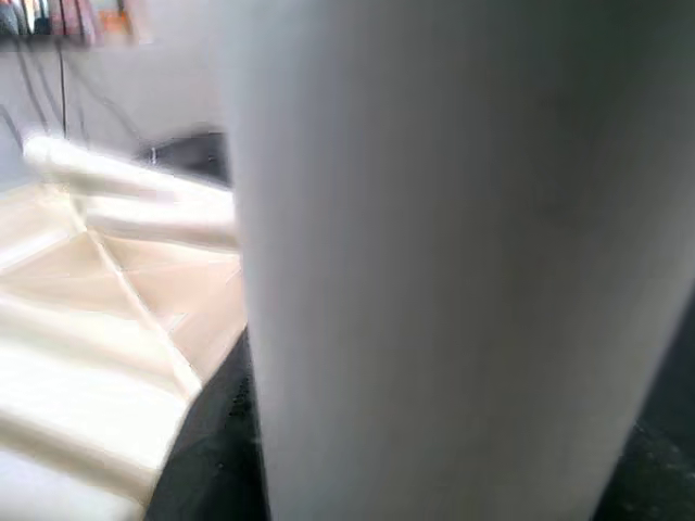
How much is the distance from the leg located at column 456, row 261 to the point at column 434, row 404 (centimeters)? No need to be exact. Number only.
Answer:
2
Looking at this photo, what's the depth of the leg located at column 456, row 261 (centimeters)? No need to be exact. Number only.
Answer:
4
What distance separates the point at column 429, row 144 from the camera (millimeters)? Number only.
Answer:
40
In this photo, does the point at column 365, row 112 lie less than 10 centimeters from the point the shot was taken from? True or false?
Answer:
True.
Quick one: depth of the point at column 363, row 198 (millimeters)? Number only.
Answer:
43
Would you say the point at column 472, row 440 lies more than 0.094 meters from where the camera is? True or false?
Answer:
False.
